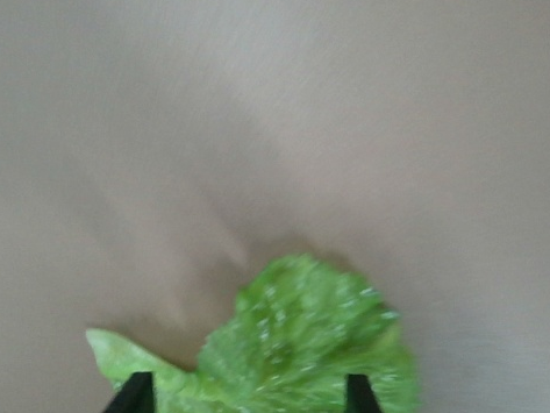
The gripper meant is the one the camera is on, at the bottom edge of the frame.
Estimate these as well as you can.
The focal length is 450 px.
fingertip approach distance the leaf near (301, 381) ... 6 centimetres
the leaf near (301, 381) sideways correction ... right: 2 centimetres
